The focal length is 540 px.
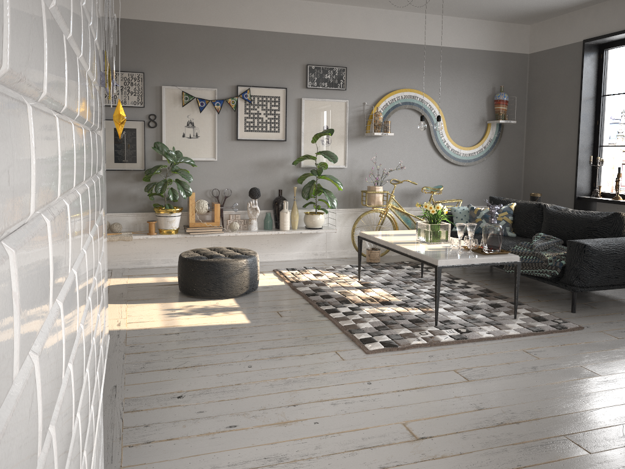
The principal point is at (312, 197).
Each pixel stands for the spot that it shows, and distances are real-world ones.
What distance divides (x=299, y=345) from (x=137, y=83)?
3503mm

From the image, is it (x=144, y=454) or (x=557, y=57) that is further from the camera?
(x=557, y=57)

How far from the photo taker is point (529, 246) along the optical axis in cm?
501

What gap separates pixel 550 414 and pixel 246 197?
4140 mm

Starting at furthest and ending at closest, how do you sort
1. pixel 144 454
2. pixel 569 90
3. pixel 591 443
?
1. pixel 569 90
2. pixel 591 443
3. pixel 144 454

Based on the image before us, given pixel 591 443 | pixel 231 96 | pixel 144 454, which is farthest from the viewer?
pixel 231 96

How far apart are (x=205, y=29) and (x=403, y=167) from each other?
275cm

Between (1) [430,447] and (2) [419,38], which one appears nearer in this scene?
(1) [430,447]

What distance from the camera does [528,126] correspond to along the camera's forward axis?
7223 millimetres

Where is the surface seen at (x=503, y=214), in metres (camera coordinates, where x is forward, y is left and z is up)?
(5.80, -2.05, -0.18)

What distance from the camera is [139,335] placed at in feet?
12.1

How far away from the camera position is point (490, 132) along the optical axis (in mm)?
7077

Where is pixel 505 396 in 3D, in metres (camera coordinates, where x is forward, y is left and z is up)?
(2.85, -1.02, -1.05)

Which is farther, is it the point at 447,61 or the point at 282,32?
the point at 447,61

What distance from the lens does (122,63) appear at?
5.63m

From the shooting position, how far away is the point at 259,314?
13.9ft

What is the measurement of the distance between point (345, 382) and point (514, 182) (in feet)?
16.9

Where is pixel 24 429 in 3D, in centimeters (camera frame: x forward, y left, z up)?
(45, 24, -19)

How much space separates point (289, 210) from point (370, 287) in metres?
1.66

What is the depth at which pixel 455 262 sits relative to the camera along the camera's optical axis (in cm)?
394

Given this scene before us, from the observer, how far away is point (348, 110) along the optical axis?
21.2 ft

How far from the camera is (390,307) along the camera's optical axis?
173 inches

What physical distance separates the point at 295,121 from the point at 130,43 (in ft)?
6.42
